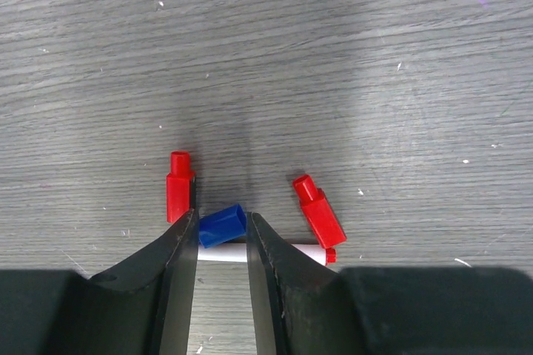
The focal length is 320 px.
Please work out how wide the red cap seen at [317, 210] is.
0.011 metres.
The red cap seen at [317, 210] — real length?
0.035 metres.
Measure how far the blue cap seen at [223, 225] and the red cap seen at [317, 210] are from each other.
0.043 metres.
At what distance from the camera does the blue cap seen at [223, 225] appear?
0.149 metres.
